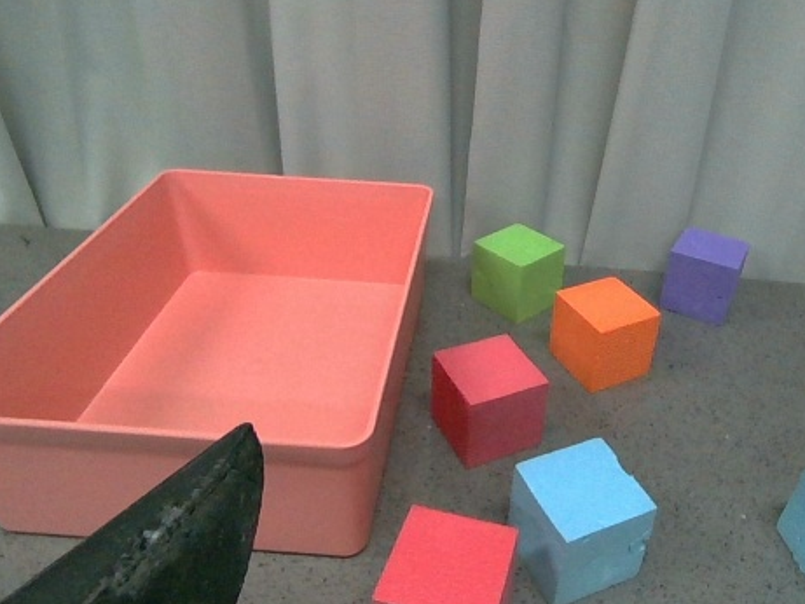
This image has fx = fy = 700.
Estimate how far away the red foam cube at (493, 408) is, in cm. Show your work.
Actual size ≈ 8.1 cm
Edge pixels: (473, 343), (508, 454)
Size in pixels = √((508 - 473)² + (454 - 343)²) = 116 px
Depth = focal length · actual size / size in pixels = 700 · 8.1 / 116 = 48.9 cm
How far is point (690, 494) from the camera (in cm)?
46.5
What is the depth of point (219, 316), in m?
0.600
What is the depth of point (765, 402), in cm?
55.2
